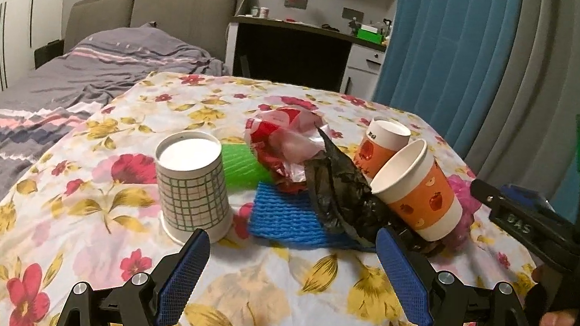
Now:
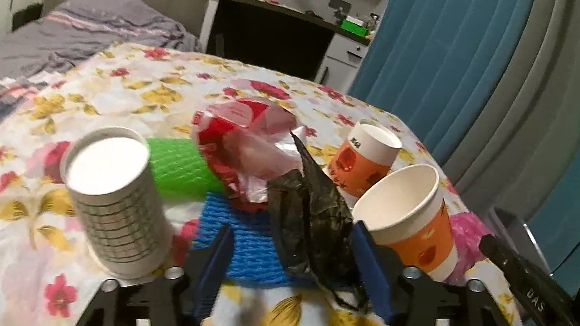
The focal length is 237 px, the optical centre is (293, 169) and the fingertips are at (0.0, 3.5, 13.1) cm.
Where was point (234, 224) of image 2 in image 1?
[281, 203]
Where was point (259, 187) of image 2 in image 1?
[298, 171]
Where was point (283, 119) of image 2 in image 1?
[312, 120]
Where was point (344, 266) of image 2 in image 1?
[368, 225]
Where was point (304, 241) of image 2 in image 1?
[333, 201]
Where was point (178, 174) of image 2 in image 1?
[235, 168]
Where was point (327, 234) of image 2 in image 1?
[349, 195]
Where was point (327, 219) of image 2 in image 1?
[348, 183]
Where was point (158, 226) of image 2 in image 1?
[225, 203]
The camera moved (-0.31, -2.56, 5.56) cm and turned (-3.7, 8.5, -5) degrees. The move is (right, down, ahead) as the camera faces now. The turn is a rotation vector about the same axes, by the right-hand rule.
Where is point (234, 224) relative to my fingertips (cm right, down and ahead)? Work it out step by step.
Same point in image 1: (281, 203)
Lens distortion: small
With the camera's turn undone = (281, 203) rotated by (3.7, -8.5, 5) degrees = (243, 185)
Parallax in y = 185 − 224 = -39 px
Pixels from centre = 185 − 169 = 16 px
Depth = (focal length × move down − pixels from centre × move ahead) ÷ parallax = (237 × (-2.56) − 16 × 5.56) ÷ (-39) = (-606.72 − 88.96) ÷ (-39) = -695.68 ÷ (-39) = 17.8 cm
Right of the camera ≈ -4.6 cm
Down from the camera ≈ 4.3 cm
Offset = (right, down, depth) − fingertips = (-4.6, 4.3, 17.8) − (0.0, 3.5, 13.1) = (-4.6, 0.8, 4.7) cm
Between the fingers? no
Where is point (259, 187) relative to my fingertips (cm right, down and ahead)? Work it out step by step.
Same point in image 1: (298, 171)
Lens distortion: small
With the camera's turn undone = (298, 171) rotated by (3.7, -8.5, 5) degrees = (263, 155)
Parallax in y = 155 − 187 = -32 px
Pixels from centre = 155 − 169 = -14 px
Depth = (focal length × move down − pixels from centre × move ahead) ÷ parallax = (237 × (-2.56) − (-14) × 5.56) ÷ (-32) = (-606.72 − (-77.84)) ÷ (-32) = -528.88 ÷ (-32) = 16.5 cm
Right of the camera = (x − centre x) × depth ÷ focal length = (259 − 293) × 16.5 ÷ 237 = -2.4 cm
Down from the camera = (y − centre y) × depth ÷ focal length = (187 − 169) × 16.5 ÷ 237 = 1.3 cm
Offset = (right, down, depth) − fingertips = (-2.4, 1.3, 16.5) − (0.0, 3.5, 13.1) = (-2.4, -2.2, 3.4) cm
Between the fingers? no
